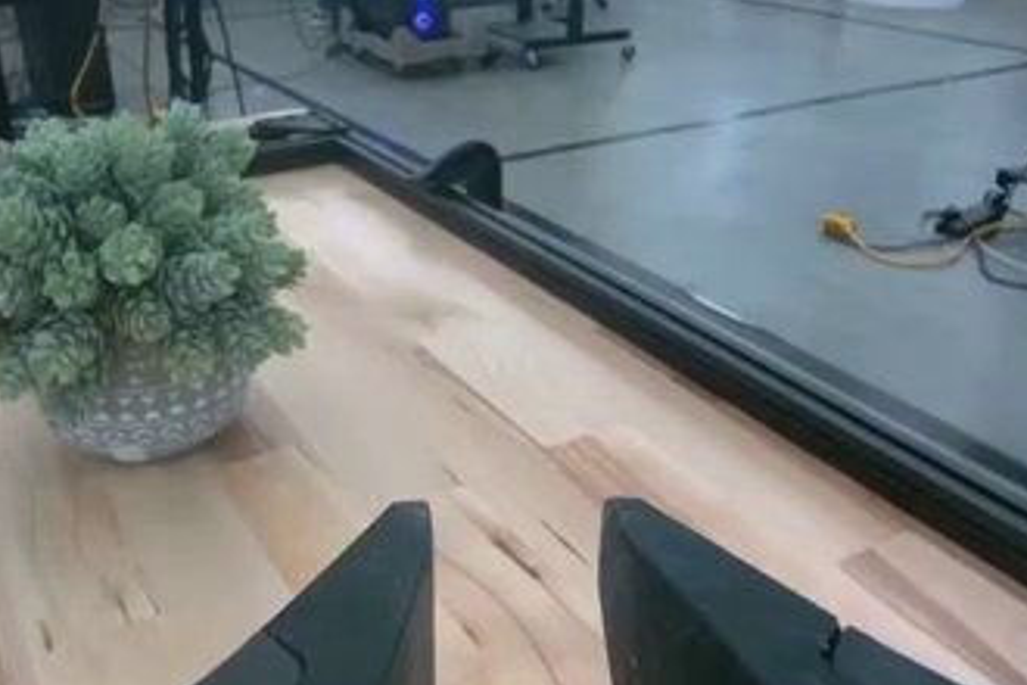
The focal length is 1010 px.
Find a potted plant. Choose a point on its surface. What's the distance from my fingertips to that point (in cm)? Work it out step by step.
Where the fingertips would meet: at (517, 533), depth ≈ 10.9 cm
Potted plant: at (101, 259), depth ≈ 35.3 cm
Forward = object depth − fingertip depth = 35.3 − 10.9 = 24.4 cm
Right of the fingertips ≈ -12.2 cm
Down from the fingertips ≈ -5.4 cm
Total distance = √(forward² + right² + down²) = √(24.4² + (-12.2)² + (-5.4)²) = 27.8 cm
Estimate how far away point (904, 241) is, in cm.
273.7
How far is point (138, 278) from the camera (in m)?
0.353
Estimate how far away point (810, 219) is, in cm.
290.9
